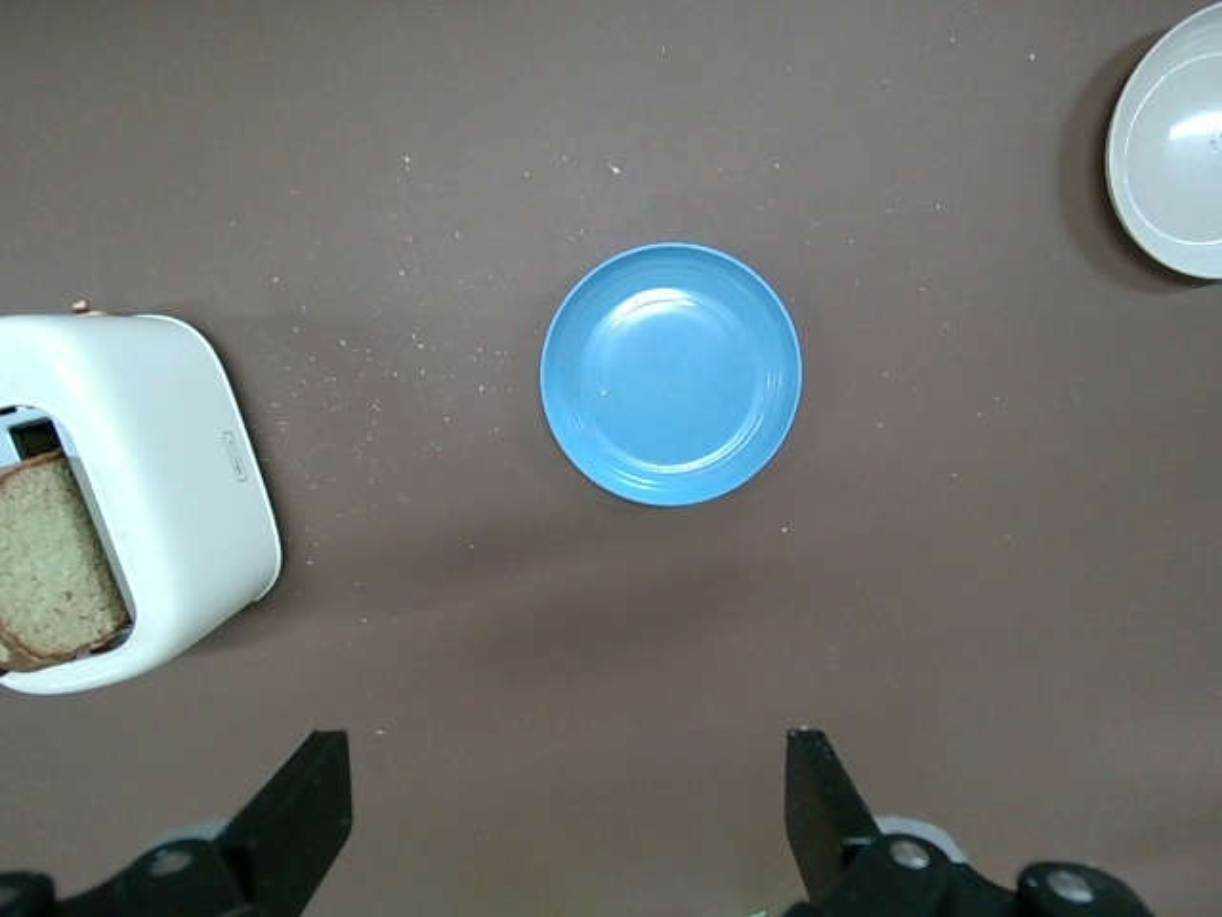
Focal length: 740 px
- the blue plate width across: 19.8 centimetres
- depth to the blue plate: 57.2 centimetres
